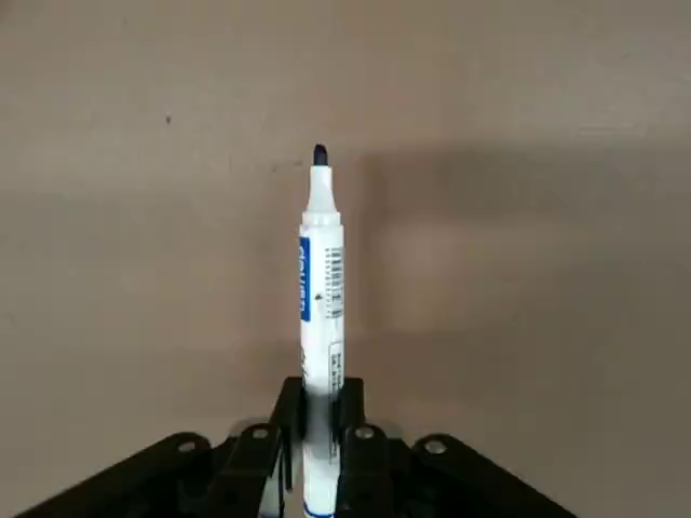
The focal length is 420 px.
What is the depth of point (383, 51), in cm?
16.4
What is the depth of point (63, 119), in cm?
17.4
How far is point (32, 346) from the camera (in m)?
0.197
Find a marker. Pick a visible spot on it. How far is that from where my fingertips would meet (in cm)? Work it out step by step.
Where the fingertips would meet: pixel (325, 400), depth ≈ 15.6 cm
Marker: pixel (321, 271), depth ≈ 13.2 cm
Ahead = object depth - fingertip depth = 13.2 - 15.6 = -2.4 cm
Right of the fingertips ≈ 0.0 cm
Down from the fingertips ≈ -4.9 cm
Straight-line distance = √(ahead² + right² + down²) = √((-2.4)² + 0.0² + (-4.9)²) = 5.5 cm
